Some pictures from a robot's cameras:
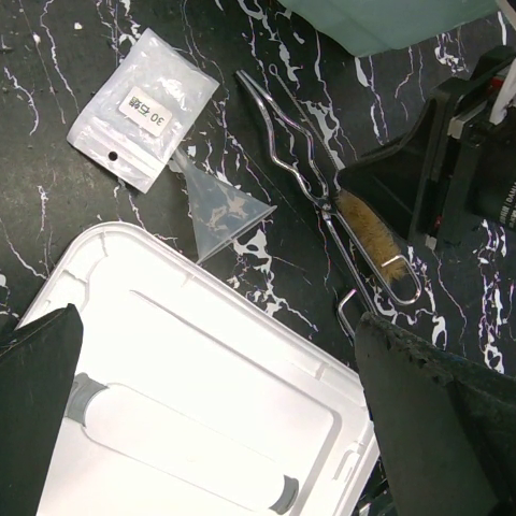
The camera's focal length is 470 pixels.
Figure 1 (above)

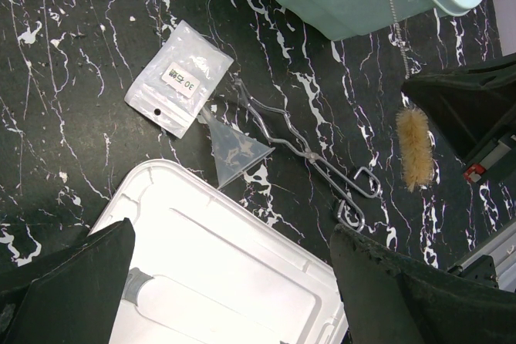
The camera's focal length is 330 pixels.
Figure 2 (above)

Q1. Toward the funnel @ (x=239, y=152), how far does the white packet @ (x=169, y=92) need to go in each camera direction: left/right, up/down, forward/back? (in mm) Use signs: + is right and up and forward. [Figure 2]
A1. +62, -47, +42

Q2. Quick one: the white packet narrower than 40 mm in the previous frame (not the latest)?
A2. No.

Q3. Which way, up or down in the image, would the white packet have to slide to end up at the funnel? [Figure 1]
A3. down

